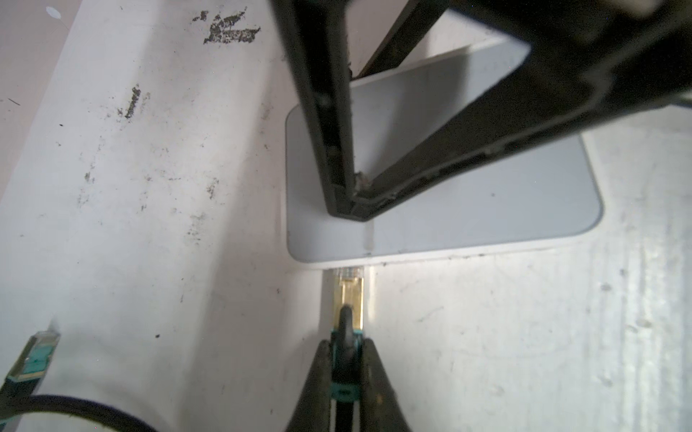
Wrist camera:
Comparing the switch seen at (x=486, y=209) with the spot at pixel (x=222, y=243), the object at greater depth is the spot at pixel (x=222, y=243).
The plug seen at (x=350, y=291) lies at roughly 9.1 cm from the camera.
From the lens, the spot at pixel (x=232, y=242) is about 12.9 cm away.
